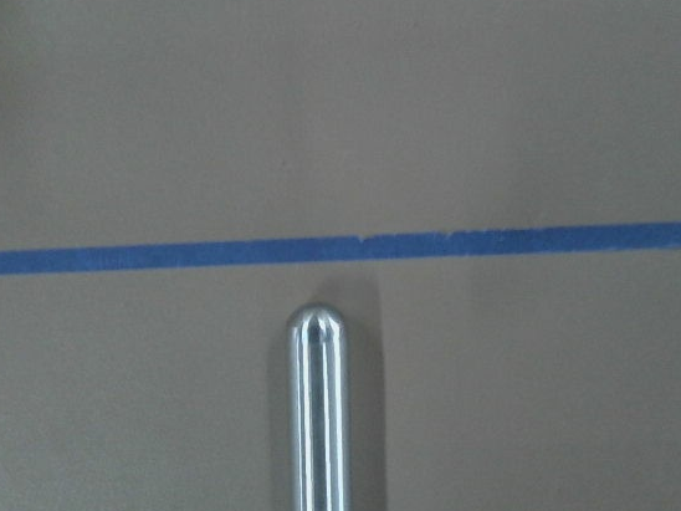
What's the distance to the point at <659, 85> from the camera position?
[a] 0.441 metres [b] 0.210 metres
[b]
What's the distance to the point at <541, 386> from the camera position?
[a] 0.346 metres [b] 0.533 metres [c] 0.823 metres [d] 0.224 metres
[d]
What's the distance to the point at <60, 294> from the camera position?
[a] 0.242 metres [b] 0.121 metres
[a]
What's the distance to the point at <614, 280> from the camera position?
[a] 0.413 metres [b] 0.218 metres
[b]
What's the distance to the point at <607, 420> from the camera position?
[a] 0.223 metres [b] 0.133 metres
[a]
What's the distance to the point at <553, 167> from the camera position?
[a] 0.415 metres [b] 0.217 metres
[b]
